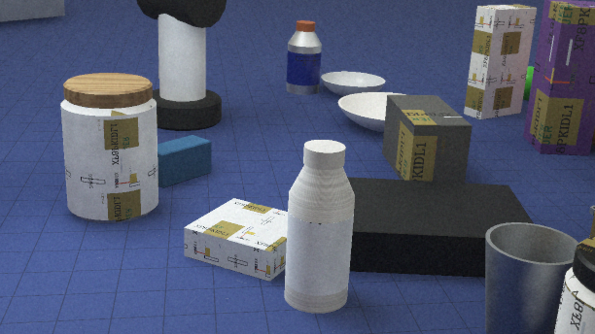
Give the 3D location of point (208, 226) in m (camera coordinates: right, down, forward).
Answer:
(-0.074, 0.050, 0.609)

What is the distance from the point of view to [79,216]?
671mm

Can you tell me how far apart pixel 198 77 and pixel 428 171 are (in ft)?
1.133

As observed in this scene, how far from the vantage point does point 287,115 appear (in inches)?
40.83

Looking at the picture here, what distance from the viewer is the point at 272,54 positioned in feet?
4.716

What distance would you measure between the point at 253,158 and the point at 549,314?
1.473ft

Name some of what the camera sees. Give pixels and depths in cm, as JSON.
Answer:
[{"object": "jar", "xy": [110, 147], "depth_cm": 64.1}, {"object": "bottle", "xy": [303, 60], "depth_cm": 113.1}, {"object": "box", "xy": [425, 139], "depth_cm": 75.8}]

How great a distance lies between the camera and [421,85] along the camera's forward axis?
125.1cm

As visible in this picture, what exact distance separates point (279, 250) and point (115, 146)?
178 millimetres

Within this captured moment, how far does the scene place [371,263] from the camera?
59.8cm

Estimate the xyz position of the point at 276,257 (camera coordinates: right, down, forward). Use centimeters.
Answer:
(-1.7, 7.3, 58.2)

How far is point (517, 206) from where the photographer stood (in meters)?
0.652

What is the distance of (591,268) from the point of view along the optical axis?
37.7cm

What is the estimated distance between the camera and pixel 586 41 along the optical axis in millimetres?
870
